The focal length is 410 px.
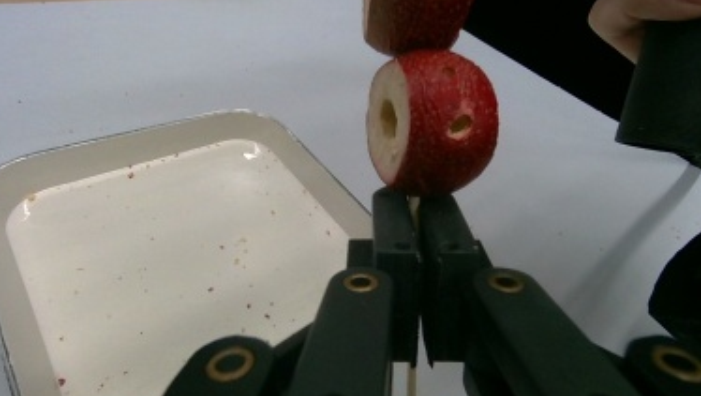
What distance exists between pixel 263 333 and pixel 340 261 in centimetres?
5.3

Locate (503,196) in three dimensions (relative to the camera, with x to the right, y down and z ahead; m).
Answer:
(0.106, -0.001, 0.276)

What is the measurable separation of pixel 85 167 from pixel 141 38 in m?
0.163

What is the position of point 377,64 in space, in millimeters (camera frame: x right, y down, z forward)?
(26, -125, 379)

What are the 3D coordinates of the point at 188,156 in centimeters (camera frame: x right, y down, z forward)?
(-9.4, -2.4, 24.0)

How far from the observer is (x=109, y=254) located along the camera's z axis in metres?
0.186

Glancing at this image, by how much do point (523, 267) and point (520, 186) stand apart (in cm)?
7.7

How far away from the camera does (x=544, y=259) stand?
0.240 meters

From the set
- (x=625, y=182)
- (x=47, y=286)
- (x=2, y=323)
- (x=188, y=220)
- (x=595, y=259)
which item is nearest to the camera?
(x=2, y=323)

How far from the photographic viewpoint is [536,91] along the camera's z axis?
16.28 inches

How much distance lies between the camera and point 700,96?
110mm

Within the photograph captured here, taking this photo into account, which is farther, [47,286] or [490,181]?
[490,181]

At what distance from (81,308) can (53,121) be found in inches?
5.29

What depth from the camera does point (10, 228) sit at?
0.614 feet

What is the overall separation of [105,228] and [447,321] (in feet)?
0.589

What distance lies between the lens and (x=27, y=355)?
0.145m

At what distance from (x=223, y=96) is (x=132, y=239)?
137 mm

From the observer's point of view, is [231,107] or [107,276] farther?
[231,107]

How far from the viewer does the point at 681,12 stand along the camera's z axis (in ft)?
0.350

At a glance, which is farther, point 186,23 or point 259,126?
point 186,23

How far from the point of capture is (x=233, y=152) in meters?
0.250

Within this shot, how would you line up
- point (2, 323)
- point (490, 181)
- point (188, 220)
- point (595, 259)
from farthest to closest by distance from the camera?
point (490, 181) → point (595, 259) → point (188, 220) → point (2, 323)

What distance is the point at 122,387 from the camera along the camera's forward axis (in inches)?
5.90
